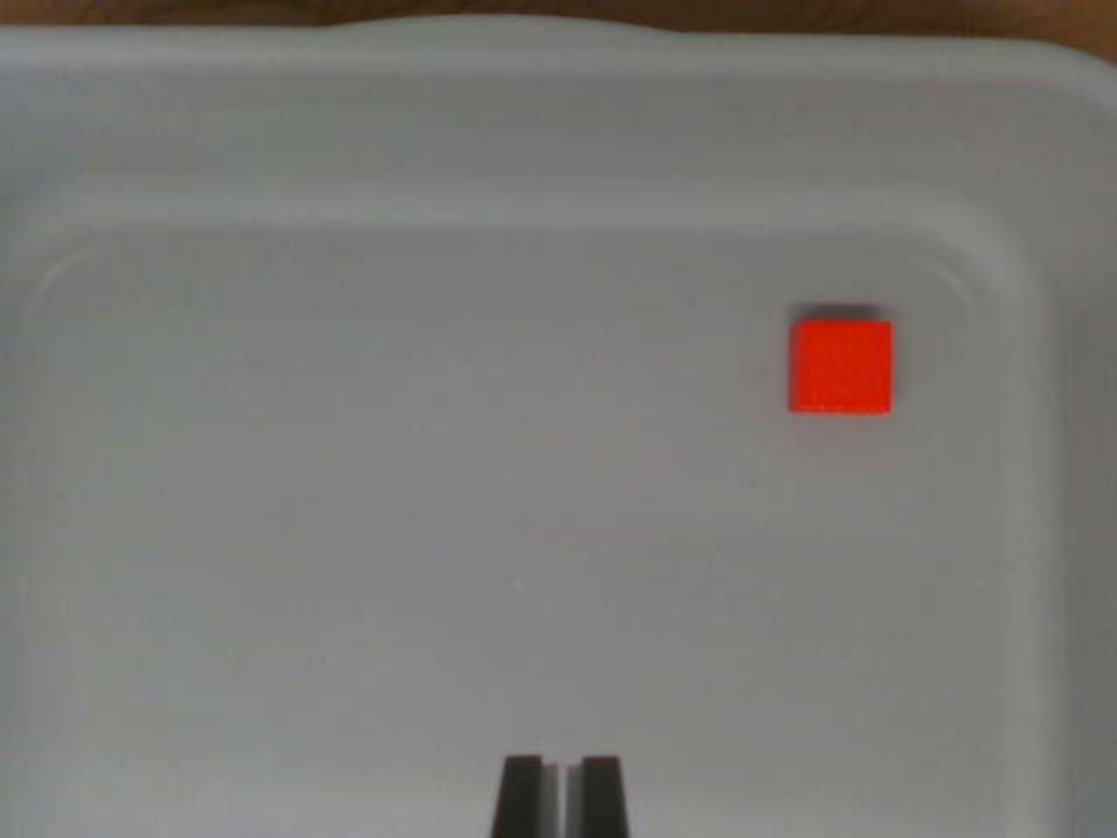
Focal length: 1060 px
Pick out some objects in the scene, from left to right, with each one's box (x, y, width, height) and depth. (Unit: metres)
gray plastic tray: [0, 19, 1117, 819]; 0.529 m
red cube: [791, 319, 101, 95]; 0.516 m

